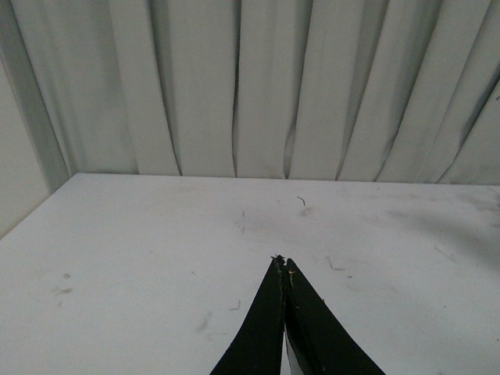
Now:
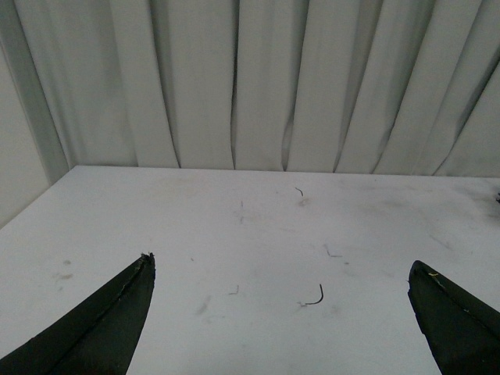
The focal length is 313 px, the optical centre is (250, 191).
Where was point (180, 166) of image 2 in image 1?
[181, 174]
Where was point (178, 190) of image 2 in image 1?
[179, 198]
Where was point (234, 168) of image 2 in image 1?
[236, 176]
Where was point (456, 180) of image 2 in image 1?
[460, 188]
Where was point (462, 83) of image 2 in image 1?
[467, 91]
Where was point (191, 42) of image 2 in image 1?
[192, 50]
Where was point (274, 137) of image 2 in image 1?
[276, 145]
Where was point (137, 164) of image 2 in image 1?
[137, 172]
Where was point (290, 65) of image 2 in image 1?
[292, 73]
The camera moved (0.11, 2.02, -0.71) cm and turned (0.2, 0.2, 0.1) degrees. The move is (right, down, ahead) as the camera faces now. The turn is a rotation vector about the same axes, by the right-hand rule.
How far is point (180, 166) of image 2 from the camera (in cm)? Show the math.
In image 1: (181, 174)
Lens distortion: small
With the camera's turn undone = (181, 174) rotated by (-0.2, -0.2, -0.1) degrees = (180, 175)
Parallax in y = 175 - 166 = 9 px, too small to triangulate
Depth ≈ 71.0 cm
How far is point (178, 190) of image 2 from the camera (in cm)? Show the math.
In image 1: (179, 198)
Lens distortion: small
With the camera's turn undone = (179, 198) rotated by (-0.2, -0.2, -0.1) degrees = (178, 199)
Parallax in y = 199 - 190 = 9 px, too small to triangulate
Depth ≈ 63.5 cm
